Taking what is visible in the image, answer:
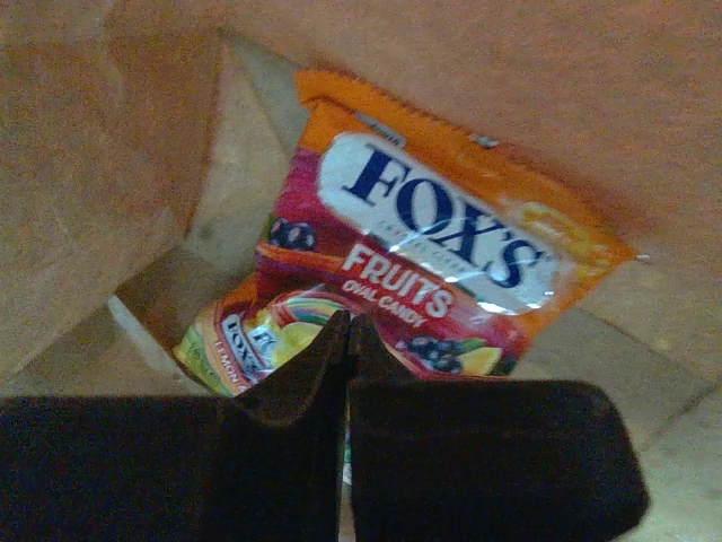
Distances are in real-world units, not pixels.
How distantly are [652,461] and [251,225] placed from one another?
0.23m

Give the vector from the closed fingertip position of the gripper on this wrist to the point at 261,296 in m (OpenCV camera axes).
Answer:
(-0.045, -0.004, 0.046)

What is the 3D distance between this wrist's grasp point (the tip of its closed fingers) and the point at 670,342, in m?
0.19

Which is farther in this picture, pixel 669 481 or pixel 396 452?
pixel 669 481

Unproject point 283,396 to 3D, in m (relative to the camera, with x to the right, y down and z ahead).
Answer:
(-0.015, 0.023, 0.078)

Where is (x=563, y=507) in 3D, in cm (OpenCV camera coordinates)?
(1.3, 1.6, 2.9)

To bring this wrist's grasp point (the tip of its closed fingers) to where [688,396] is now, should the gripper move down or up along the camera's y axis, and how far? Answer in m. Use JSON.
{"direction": "down", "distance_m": 0.051}

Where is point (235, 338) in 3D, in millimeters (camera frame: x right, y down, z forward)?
(-59, 31, 196)

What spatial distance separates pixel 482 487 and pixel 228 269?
0.21m

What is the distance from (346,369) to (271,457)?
2.01 inches

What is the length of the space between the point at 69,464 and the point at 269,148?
232 mm

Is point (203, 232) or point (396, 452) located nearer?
point (396, 452)

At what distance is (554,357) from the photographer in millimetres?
228

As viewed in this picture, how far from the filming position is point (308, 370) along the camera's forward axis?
9.2 cm

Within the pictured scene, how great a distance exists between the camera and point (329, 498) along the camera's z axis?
2.85 inches

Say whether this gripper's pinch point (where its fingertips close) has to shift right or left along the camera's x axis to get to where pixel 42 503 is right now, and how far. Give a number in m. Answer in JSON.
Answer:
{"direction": "left", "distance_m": 0.019}

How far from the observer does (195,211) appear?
232 mm

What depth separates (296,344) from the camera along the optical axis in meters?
0.19

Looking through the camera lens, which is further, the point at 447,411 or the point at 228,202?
the point at 228,202

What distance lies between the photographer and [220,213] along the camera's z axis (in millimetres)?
232

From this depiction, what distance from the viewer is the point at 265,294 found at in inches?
7.66

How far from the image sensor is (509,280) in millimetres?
180

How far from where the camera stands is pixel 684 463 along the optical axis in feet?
0.72

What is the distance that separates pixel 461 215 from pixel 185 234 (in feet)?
0.47

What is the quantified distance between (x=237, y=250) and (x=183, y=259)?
0.03 metres
